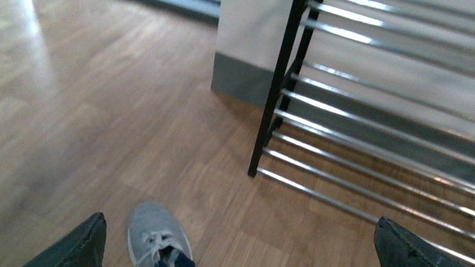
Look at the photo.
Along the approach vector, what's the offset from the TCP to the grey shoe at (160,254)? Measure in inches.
10.9 inches
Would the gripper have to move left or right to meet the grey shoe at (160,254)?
left
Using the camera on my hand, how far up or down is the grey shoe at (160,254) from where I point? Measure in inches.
down 12.5 inches
